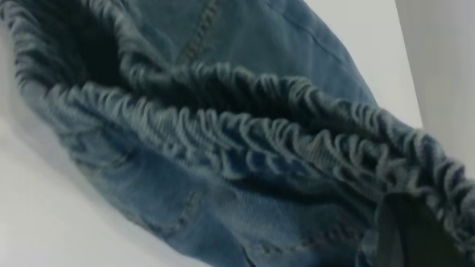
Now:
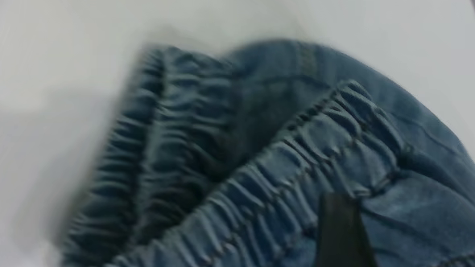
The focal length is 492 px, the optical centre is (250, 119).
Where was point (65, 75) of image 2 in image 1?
out of view
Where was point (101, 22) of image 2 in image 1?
out of view
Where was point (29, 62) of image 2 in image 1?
out of view
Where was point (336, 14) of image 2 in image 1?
out of view
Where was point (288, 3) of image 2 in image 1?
out of view
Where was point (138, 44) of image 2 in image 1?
out of view
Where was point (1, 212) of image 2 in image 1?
out of view
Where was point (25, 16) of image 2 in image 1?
out of view
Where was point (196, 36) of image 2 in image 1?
out of view
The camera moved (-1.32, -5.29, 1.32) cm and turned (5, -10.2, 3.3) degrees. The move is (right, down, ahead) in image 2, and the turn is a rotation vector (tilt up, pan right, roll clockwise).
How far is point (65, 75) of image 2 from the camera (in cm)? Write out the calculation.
Same point in image 1: out of view, so can't triangulate
Depth by eye ≈ 21.2 cm
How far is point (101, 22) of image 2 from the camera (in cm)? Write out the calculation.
Same point in image 1: out of view, so can't triangulate
Depth by eye ≈ 22.1 cm
